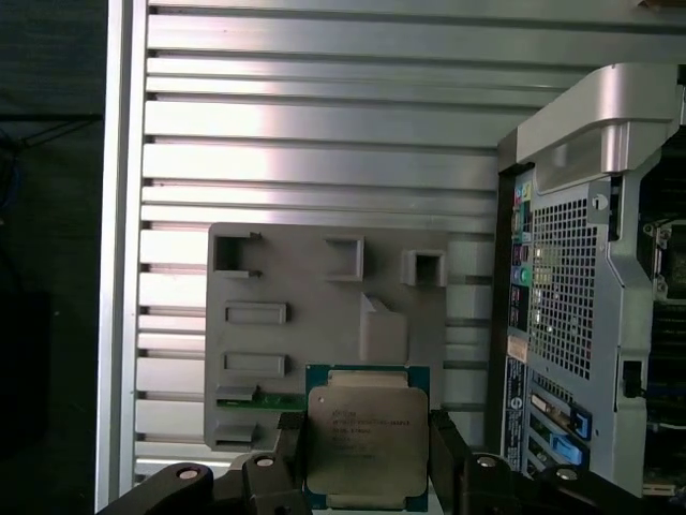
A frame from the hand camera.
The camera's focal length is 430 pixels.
<question>Any idea how far the spot at column 521, row 392 is from the cpu at column 367, row 429?</question>
<answer>It's about 28.0 cm.</answer>
<question>Any idea how far the spot at column 286, row 333 is from the spot at column 592, row 54?</question>
<answer>It's about 38.3 cm.</answer>
<question>Any idea how far the spot at column 60, row 152 is from the spot at column 576, row 199?</question>
<answer>It's about 139.4 cm.</answer>
<question>Any idea how far the spot at column 90, row 28 is from the spot at column 364, row 346?</question>
<answer>It's about 143.7 cm.</answer>
<question>Quick sanity check: the cpu at column 367, row 429 more than 9 cm out from the camera?</question>
<answer>Yep.</answer>
